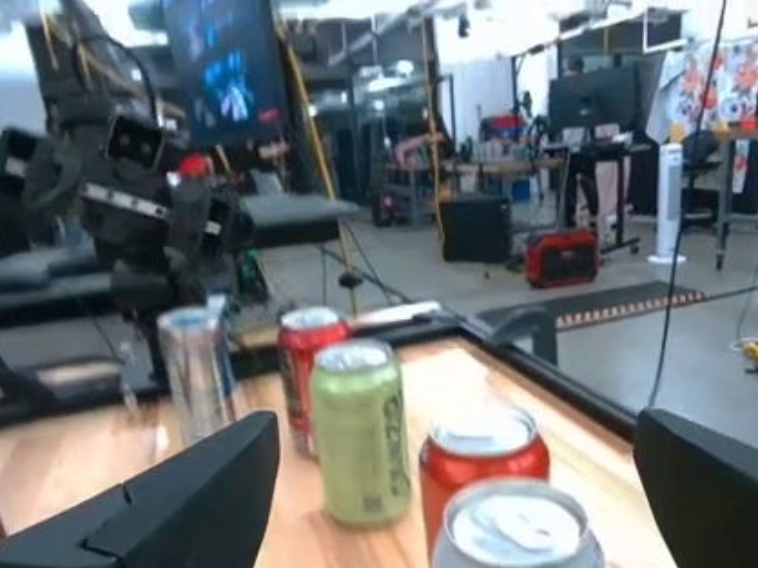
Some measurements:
Would the green can near (354, 381) turn out narrow enough for fingers spreading to 1 in? Answer yes or no.
=> No
Which way across the photo must the silver can near (515, 547) be dragged so that it reaches the red can near (314, 327)? Answer right or left.
=> Left
From the camera's view, to reach the green can near (354, 381), which way must the silver can near (515, 547) travel horizontally?
=> Left
With respect to the silver can near (515, 547), where is the green can near (354, 381) in depth from the camera: closer or farther?
=> Farther
Which way in the image, up or down, should the robot move the green can near (354, 381) to put it at the silver can near (515, 547)?
=> Down
To place the silver can near (515, 547) at the red can near (314, 327), would a person move it down or up in the picture?
=> Up
Does sliding the silver can near (515, 547) across to the red can near (314, 327) bring it closer to the camera or take it farther from the camera?
=> Farther
